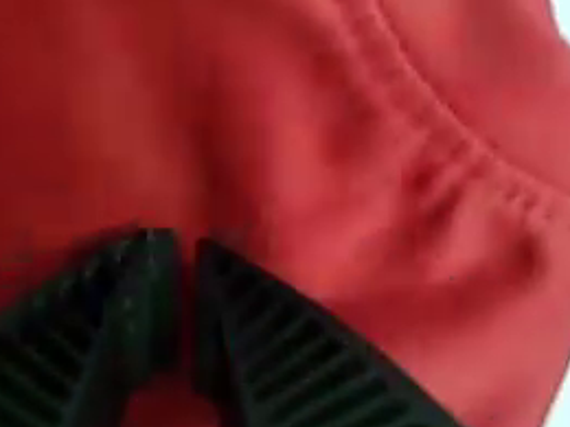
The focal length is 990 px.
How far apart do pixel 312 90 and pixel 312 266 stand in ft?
0.08

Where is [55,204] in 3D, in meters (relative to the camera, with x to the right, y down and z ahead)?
(-0.030, -0.001, 0.127)

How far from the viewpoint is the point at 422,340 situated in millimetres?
134

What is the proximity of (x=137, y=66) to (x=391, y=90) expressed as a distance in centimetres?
3.3

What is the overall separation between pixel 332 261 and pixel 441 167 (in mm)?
19

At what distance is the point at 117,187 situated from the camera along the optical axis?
128 millimetres

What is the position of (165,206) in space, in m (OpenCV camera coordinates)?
(-0.016, -0.001, 0.130)

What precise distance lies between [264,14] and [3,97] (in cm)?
3.5

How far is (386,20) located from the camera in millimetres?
124

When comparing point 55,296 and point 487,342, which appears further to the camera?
point 487,342

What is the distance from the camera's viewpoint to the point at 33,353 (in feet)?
0.34

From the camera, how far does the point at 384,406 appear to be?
3.89 inches

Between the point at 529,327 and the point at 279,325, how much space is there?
0.04m

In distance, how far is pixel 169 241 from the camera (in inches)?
5.09

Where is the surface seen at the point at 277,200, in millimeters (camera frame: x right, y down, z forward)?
(-1, -2, 128)

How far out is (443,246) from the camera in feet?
0.43

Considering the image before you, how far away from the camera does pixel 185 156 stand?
0.13 m

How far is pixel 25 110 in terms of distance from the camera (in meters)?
0.12
